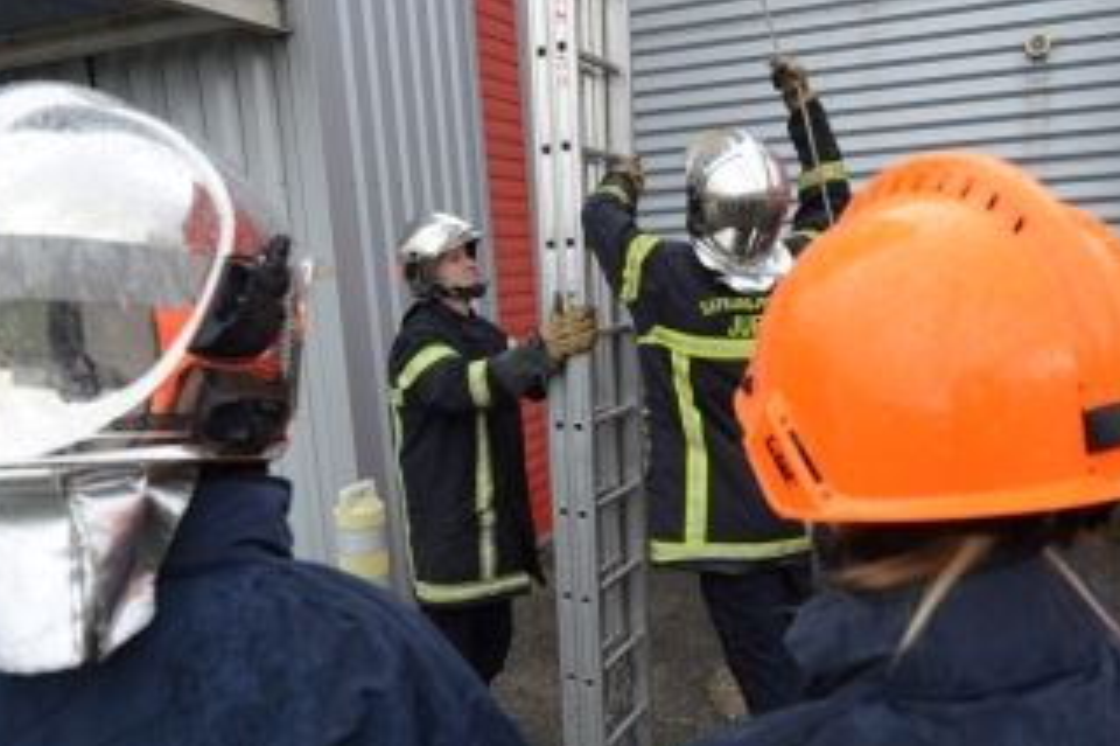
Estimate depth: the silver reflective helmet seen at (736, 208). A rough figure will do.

roughly 222 cm

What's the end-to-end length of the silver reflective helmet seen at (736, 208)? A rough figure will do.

roughly 29 cm

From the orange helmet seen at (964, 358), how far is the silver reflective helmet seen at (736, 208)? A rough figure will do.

roughly 136 cm

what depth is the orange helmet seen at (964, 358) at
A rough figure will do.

roughly 92 cm

